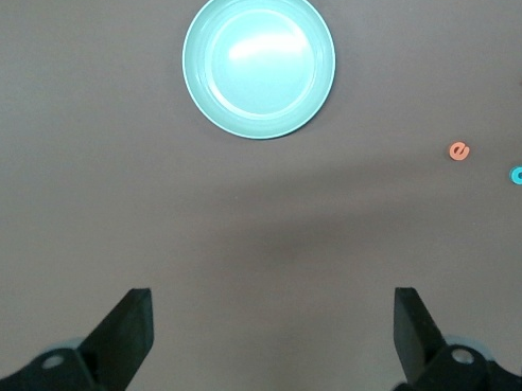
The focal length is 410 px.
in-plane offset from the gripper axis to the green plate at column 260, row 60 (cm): 4 left and 13 up
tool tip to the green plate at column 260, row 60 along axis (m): 0.39
